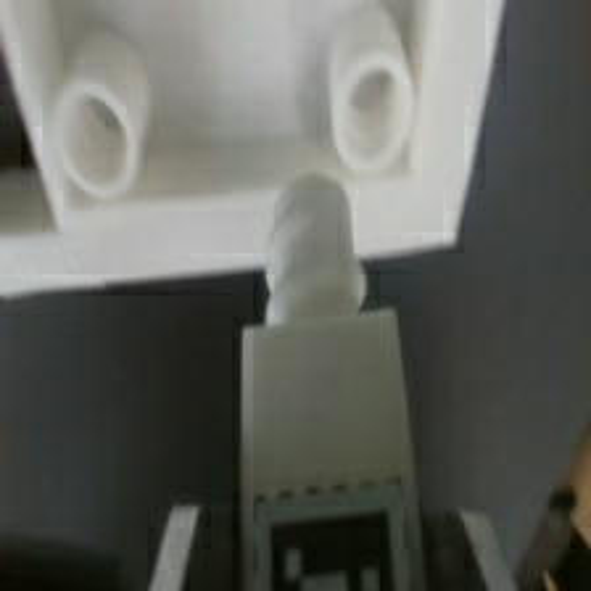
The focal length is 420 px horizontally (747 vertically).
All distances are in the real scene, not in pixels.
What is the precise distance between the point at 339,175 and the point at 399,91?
3.4 cm

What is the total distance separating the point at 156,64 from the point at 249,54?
0.135ft

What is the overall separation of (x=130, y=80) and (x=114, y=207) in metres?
0.033

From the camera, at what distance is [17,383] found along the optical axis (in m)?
0.278

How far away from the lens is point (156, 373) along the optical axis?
0.923 feet

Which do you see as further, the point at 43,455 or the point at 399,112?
the point at 43,455

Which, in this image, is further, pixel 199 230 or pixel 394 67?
pixel 199 230

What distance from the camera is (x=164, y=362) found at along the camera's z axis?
27.7cm

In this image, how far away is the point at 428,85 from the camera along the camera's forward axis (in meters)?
0.171

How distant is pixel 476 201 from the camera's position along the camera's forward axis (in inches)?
9.24

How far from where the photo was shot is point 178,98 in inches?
7.62

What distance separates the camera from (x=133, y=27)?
0.180 metres

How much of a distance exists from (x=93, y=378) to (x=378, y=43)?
223 millimetres

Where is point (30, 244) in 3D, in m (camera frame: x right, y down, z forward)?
(-0.123, -0.012, 0.191)

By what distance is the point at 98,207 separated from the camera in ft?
0.608

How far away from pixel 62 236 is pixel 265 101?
3.90 inches

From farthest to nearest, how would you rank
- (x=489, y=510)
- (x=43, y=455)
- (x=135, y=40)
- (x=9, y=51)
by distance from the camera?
(x=489, y=510) → (x=43, y=455) → (x=135, y=40) → (x=9, y=51)

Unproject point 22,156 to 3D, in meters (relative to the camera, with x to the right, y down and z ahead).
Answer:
(-0.135, -0.037, 0.203)

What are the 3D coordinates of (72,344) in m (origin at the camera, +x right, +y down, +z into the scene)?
(-0.144, 0.019, 0.265)

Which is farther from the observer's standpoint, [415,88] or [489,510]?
[489,510]

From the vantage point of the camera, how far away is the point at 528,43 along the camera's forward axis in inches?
7.72

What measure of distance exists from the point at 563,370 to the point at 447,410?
0.276ft

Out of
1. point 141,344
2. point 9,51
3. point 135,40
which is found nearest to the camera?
point 9,51
